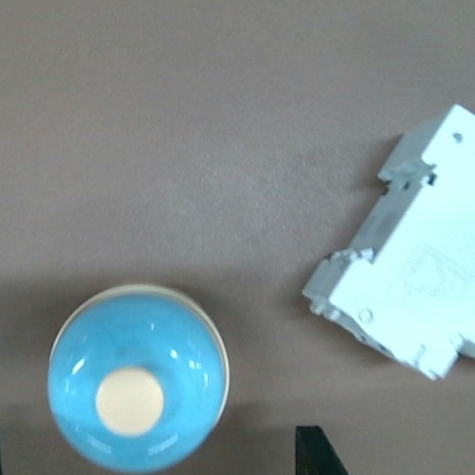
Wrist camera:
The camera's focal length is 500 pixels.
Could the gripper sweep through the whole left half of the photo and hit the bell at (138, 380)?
Yes
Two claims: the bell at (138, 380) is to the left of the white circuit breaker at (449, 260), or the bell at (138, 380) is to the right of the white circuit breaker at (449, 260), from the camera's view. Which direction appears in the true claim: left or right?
Left
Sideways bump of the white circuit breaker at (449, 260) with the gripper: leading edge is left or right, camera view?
Right
